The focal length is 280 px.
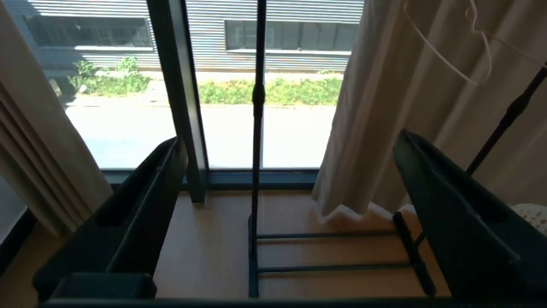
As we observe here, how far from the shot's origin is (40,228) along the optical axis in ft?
4.180

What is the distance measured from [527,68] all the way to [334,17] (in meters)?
0.668

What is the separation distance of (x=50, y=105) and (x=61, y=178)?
0.323 m

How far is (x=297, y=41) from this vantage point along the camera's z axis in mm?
1078

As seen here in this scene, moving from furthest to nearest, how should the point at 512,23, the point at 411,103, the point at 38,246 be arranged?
the point at 38,246
the point at 411,103
the point at 512,23

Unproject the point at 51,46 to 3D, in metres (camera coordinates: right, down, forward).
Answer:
(-0.822, -0.402, 1.045)

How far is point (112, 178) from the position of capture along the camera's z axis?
1440 millimetres

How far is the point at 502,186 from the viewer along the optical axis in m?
1.348

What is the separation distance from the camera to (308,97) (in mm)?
1251

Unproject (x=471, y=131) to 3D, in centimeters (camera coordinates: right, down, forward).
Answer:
(81.1, -9.0, 111.6)

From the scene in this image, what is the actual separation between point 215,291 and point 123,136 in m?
0.839

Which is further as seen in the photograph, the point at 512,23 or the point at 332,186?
the point at 332,186

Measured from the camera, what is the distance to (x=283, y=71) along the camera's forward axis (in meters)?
1.163

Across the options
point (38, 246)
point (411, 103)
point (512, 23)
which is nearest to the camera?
point (512, 23)

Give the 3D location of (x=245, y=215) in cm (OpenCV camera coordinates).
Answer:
(-12.3, 30.7, 139.8)

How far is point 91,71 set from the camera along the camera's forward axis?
1122 millimetres

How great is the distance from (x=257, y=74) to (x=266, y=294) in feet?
2.924

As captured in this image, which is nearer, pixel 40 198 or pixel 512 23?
pixel 512 23

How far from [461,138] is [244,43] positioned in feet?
3.168

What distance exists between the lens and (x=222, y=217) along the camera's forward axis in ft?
4.522

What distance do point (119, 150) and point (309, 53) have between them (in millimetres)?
1040

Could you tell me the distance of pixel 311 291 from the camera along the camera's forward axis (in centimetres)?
114.3

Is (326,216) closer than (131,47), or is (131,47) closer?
(131,47)
